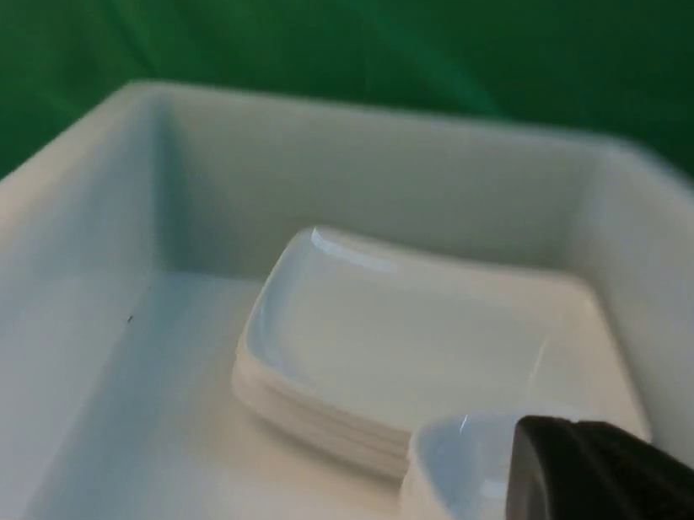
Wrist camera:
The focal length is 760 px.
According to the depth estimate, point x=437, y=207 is 24.2 in from the camera.
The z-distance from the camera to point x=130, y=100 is 19.9 in.
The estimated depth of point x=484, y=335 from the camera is 20.1 in.
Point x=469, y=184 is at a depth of 24.0 in.
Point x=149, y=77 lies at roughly 23.7 in from the camera.
